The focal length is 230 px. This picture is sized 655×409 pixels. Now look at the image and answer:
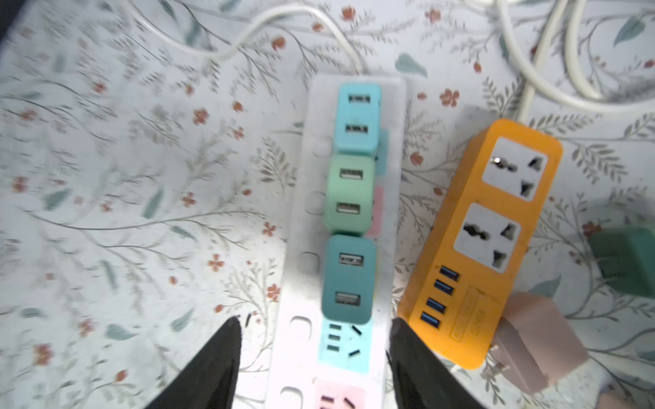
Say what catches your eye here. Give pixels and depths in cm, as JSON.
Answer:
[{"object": "white power strip", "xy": [294, 312], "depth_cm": 16.2}, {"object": "orange power strip", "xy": [485, 230], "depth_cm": 15.6}]

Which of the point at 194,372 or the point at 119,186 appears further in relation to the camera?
the point at 119,186

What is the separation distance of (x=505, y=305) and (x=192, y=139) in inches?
11.52

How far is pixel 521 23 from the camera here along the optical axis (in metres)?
0.208

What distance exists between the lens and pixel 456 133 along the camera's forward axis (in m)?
0.199

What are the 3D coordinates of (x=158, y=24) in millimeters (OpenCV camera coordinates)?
(-177, -185, 257)

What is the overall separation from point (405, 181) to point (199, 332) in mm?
213

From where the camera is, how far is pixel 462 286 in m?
0.152

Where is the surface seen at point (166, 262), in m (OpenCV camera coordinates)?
(-0.138, 0.052, 0.211)

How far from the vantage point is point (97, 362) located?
0.203 meters

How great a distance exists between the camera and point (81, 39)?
0.267 m

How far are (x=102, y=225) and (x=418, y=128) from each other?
31.1cm

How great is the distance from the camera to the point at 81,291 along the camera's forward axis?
0.215 m

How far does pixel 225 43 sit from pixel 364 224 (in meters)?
0.239

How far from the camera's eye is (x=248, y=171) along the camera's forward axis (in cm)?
21.6

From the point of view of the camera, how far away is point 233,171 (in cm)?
21.8

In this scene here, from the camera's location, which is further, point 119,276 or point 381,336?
point 119,276

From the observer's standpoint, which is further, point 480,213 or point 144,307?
point 144,307
